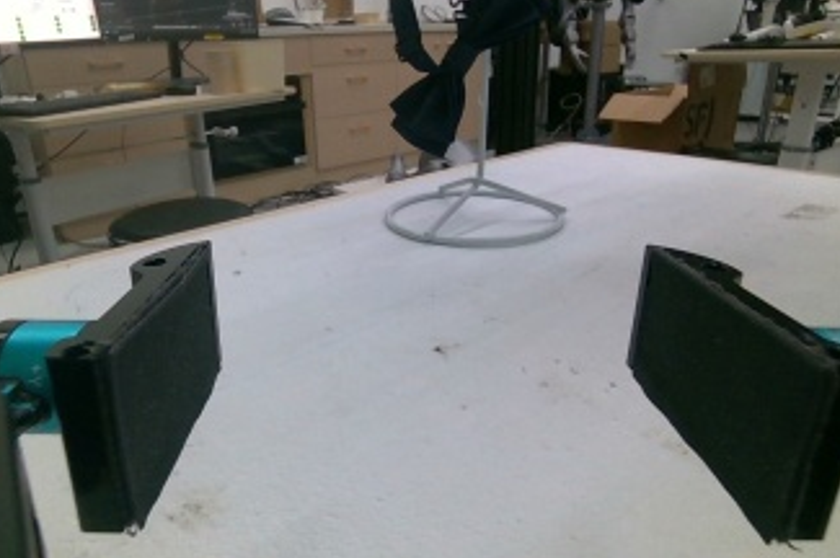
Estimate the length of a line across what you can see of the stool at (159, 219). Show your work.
Actual size ≈ 28.2 cm
Edges: (110, 231), (233, 202)
Size in the image = √((233 - 110)² + (231 - 202)²) = 126 px
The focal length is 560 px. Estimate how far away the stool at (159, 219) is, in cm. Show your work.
Depth = focal length · actual size / size in the image = 560 · 28.2 / 126 = 125.3 cm
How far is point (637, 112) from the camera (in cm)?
216.6
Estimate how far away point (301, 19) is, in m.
2.961
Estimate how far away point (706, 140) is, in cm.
226.2
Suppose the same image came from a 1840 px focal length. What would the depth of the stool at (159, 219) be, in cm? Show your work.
Depth = focal length · actual size / size in the image = 1840 · 28.2 / 126 = 411.8 cm
